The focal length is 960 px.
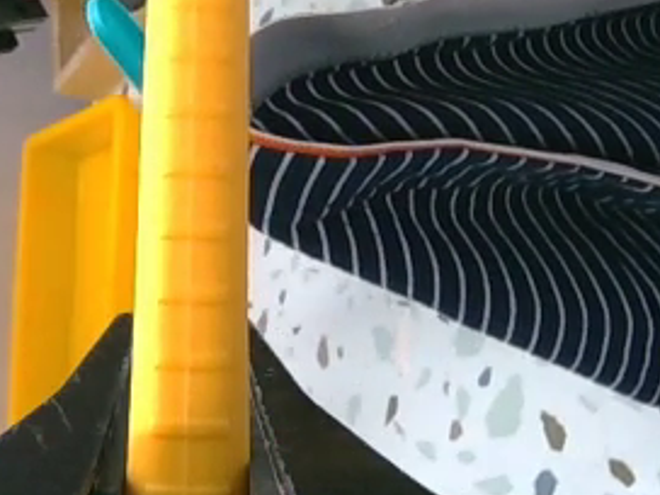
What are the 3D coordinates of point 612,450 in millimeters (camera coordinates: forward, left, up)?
(434, -120, -87)

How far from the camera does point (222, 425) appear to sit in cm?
8.7

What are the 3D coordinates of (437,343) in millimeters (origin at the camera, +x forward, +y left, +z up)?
(524, -56, -51)

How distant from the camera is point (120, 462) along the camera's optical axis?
8.8 centimetres

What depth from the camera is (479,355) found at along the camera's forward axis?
501 mm

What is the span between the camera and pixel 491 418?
0.491m

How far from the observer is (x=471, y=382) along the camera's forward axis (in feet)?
1.654

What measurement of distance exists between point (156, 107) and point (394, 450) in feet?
1.558

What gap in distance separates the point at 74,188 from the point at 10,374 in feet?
0.654

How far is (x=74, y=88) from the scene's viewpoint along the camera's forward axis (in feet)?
2.953

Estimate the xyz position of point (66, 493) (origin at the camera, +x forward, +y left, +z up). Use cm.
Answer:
(7.8, 2.2, -2.1)

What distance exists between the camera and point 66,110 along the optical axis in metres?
1.037

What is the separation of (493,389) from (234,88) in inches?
16.31

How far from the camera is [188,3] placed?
0.096 meters

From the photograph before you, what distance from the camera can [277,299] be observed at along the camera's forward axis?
65.4 centimetres

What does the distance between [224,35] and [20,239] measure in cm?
88.3
